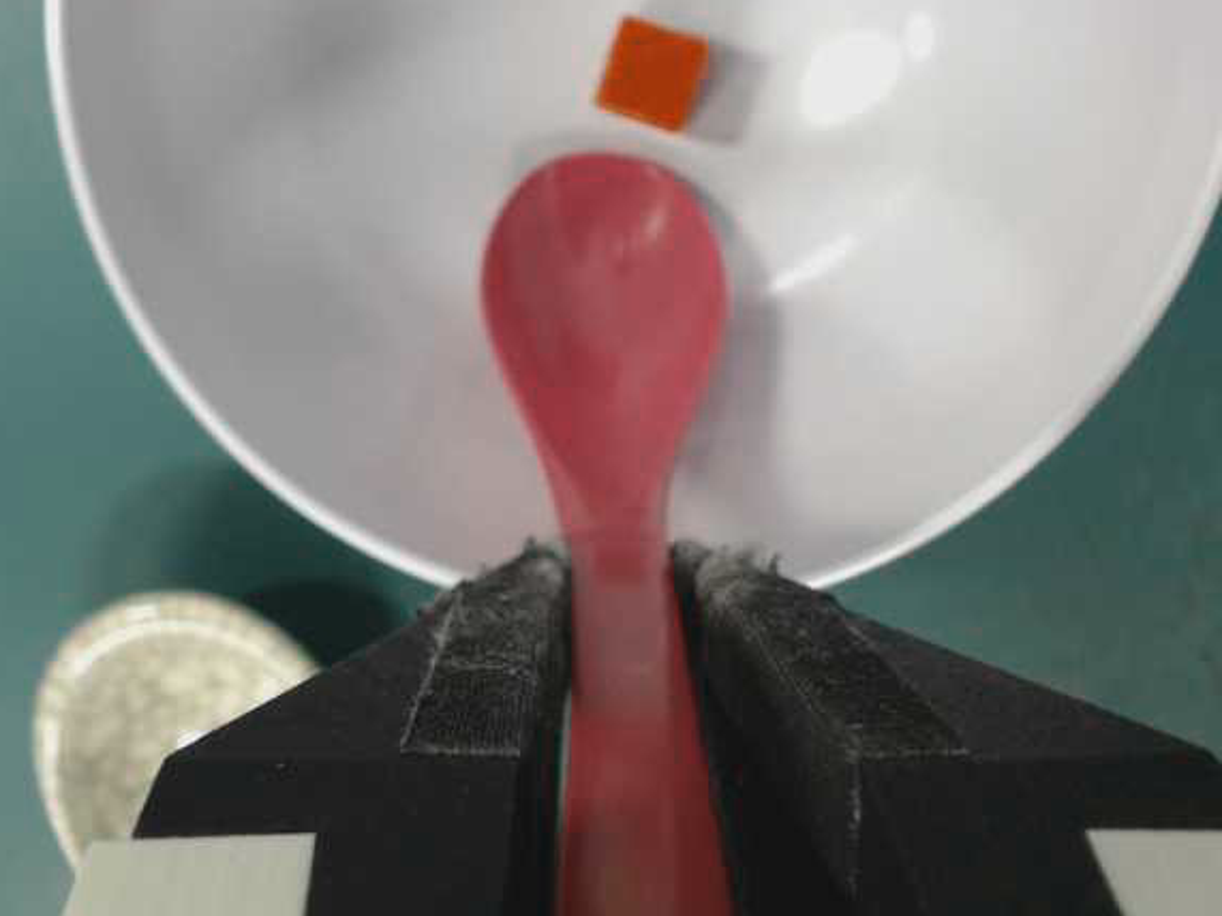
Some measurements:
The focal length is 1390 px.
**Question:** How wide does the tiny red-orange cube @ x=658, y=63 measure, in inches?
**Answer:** 0.6in

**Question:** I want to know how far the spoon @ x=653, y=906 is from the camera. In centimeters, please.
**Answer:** 12.4cm

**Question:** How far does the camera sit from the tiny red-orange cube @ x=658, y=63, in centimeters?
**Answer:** 22.1cm

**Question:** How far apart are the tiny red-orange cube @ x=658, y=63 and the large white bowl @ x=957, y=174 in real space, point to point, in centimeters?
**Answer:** 5.0cm

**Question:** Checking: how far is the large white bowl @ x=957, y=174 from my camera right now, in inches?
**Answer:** 8.4in

